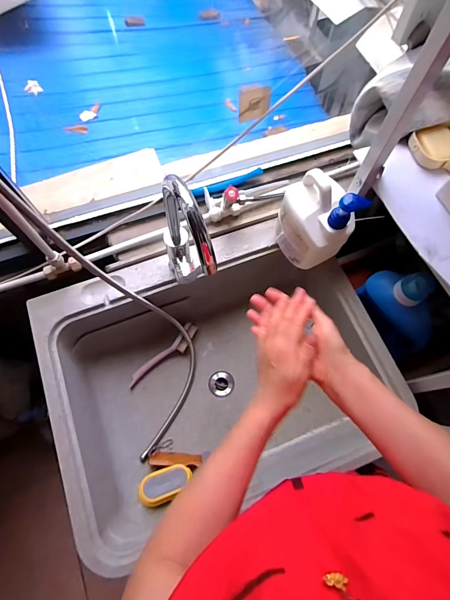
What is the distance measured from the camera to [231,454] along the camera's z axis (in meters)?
0.417

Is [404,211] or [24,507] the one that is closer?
[404,211]

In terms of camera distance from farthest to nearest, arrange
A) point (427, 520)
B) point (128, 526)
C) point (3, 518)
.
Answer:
point (3, 518), point (128, 526), point (427, 520)

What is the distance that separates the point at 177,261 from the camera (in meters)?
0.696

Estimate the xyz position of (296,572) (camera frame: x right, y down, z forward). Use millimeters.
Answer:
(55, 210, 257)

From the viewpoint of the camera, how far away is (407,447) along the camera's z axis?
38.1 cm

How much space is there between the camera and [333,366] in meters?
0.440

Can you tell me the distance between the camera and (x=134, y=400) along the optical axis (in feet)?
2.764

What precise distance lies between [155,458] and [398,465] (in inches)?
22.35

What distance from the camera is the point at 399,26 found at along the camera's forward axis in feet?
1.932

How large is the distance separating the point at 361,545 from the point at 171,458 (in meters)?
0.587

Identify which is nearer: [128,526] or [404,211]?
[404,211]

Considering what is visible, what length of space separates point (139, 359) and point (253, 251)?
1.402 feet

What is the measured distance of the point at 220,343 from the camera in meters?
0.946

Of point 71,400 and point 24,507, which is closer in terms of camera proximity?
point 71,400

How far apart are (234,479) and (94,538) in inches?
13.67

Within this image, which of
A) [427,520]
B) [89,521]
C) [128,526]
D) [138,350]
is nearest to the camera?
[427,520]

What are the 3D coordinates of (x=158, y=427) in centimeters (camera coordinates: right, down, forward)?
(-16.6, 31.8, 83.3)

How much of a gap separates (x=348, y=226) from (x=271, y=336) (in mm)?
303

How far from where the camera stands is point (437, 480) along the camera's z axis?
1.181ft

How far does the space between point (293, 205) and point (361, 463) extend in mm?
490

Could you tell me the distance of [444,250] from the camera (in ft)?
1.781

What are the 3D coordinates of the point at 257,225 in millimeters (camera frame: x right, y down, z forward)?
(80, -183, 824)
